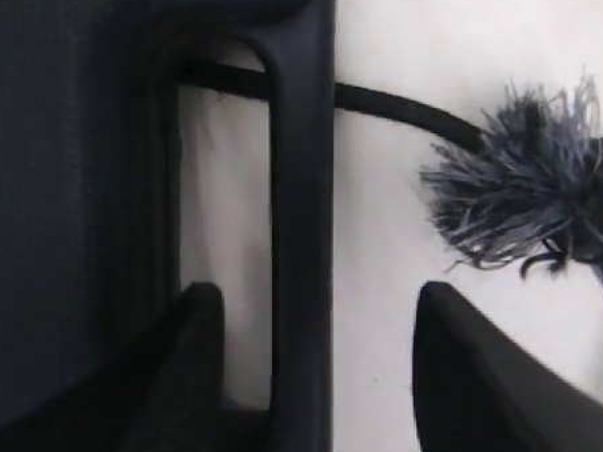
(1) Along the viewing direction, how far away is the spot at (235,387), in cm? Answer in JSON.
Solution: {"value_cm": 19.7}
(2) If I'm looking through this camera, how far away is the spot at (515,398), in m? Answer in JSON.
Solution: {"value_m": 0.080}
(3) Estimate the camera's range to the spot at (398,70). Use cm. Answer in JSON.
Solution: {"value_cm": 17.9}
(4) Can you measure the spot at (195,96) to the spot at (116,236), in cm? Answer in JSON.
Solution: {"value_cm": 6.3}
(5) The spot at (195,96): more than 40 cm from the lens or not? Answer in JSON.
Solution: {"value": false}
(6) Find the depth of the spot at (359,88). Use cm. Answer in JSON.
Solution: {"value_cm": 17.6}
